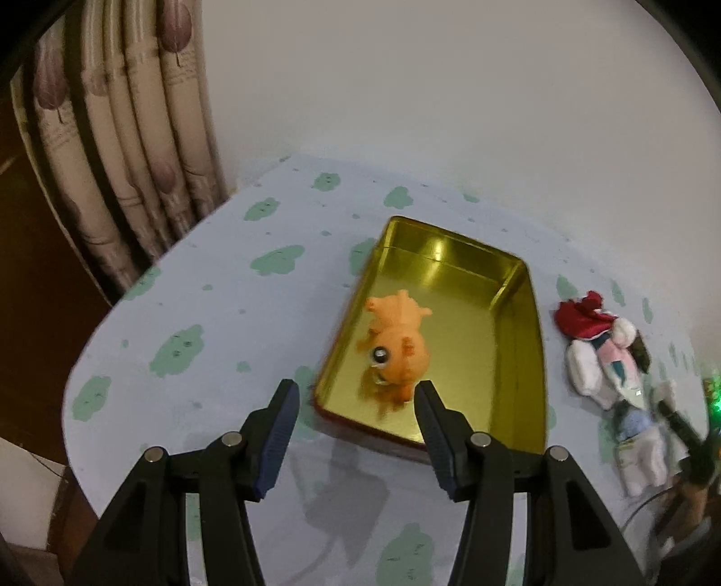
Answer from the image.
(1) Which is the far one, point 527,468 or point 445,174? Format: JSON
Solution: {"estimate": "point 445,174"}
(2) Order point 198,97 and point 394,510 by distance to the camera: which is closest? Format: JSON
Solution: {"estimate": "point 394,510"}
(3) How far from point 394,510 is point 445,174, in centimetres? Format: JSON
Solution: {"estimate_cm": 50.3}
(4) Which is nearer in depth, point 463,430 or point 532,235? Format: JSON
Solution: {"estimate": "point 463,430"}
